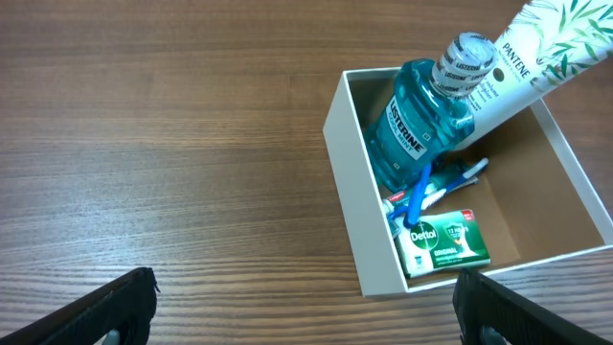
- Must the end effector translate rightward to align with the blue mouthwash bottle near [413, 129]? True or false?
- True.
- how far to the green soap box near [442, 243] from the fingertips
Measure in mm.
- Around 240 millimetres.
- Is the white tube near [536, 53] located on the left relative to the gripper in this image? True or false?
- False.
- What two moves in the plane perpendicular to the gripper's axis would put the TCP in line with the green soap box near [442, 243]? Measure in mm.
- Right: 129 millimetres, down: 118 millimetres.
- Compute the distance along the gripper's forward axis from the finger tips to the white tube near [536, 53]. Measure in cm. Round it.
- Around 17 centimetres.
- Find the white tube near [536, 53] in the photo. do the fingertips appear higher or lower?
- Lower.
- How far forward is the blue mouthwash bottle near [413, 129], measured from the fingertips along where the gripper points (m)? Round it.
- Around 0.17 metres.
